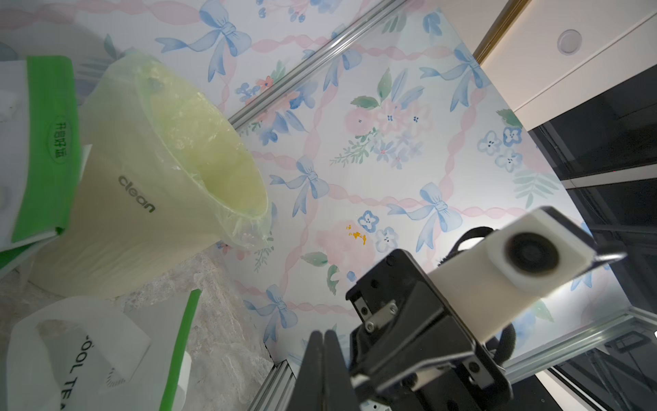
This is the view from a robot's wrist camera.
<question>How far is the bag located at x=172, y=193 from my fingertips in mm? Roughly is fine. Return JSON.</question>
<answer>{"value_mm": 261}</answer>
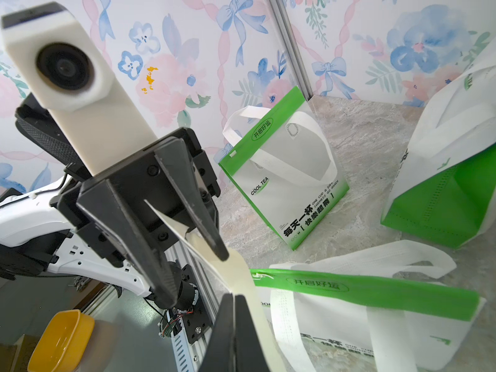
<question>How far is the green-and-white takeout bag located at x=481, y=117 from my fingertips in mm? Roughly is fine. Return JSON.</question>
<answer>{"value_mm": 319}</answer>
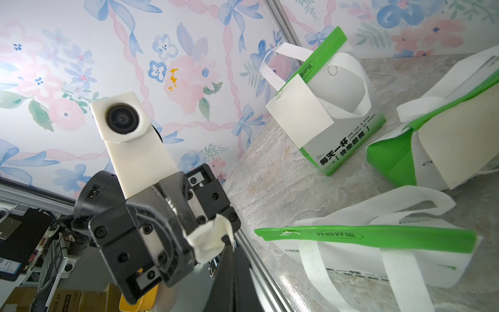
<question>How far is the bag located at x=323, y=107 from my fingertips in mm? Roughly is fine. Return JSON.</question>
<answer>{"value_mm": 362}</answer>
